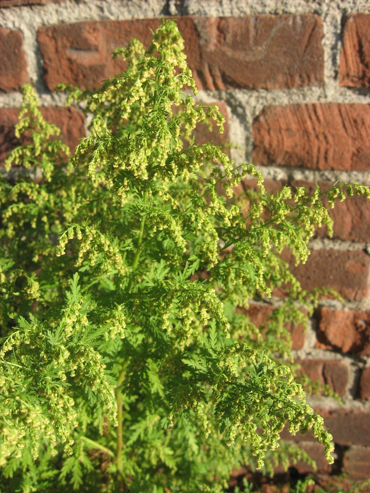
**What depth would a depth sensor at the camera report for the red brick near (203, 50) in mm? Answer in JSON.**
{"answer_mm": 513}

**How long is the red brick near (203, 50) in reality in mm? Answer in JSON.**
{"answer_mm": 225}

